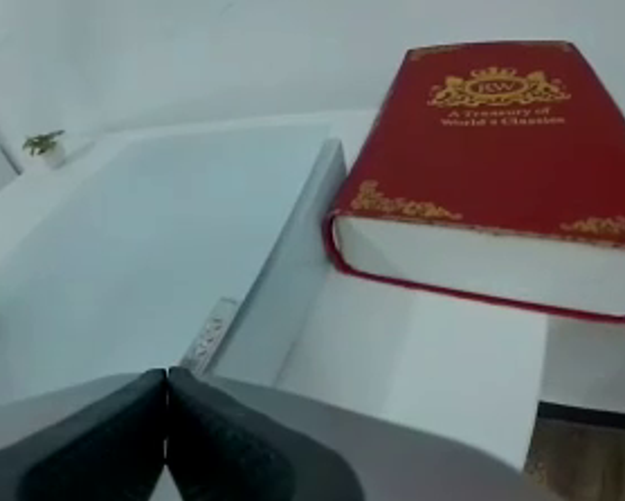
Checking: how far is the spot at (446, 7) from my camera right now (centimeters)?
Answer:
31.6 cm
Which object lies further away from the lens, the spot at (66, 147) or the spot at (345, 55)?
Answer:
The spot at (66, 147)
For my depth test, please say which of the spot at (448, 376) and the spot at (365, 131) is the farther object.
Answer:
The spot at (365, 131)
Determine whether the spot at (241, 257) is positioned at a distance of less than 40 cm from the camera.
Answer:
Yes
